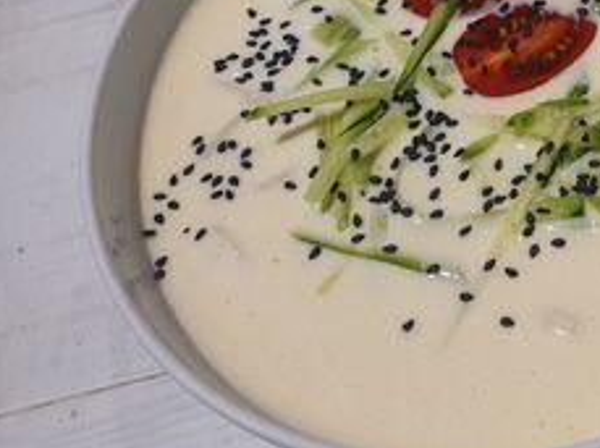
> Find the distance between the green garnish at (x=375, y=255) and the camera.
~423 mm.
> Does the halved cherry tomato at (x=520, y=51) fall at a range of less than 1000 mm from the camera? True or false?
True.
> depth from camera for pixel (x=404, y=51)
~465 mm.
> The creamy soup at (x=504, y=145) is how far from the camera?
~440 mm.
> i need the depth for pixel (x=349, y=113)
~450 mm.
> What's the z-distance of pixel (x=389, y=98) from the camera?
~452 mm.
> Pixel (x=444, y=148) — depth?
~441 mm.
